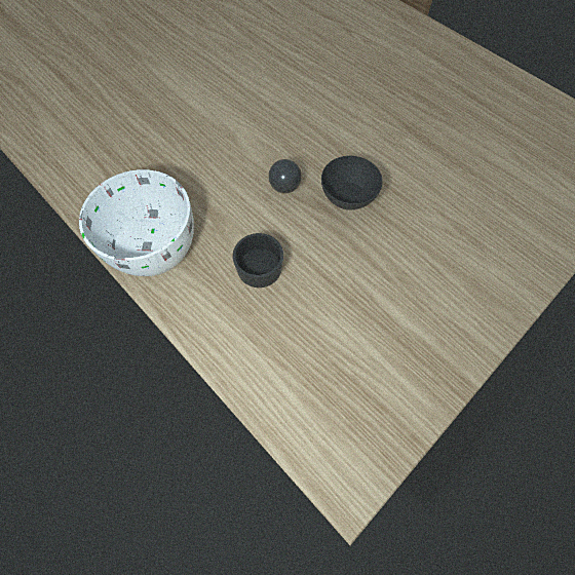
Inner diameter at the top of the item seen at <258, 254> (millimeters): 68
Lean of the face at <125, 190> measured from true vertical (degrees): 6
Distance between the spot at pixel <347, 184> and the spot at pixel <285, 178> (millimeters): 120
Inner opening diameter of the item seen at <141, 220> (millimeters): 150
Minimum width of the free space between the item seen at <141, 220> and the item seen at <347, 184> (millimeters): 213
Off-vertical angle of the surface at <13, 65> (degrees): 90
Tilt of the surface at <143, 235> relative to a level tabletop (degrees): 0
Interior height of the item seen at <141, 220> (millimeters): 81
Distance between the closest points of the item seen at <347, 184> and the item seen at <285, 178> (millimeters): 35
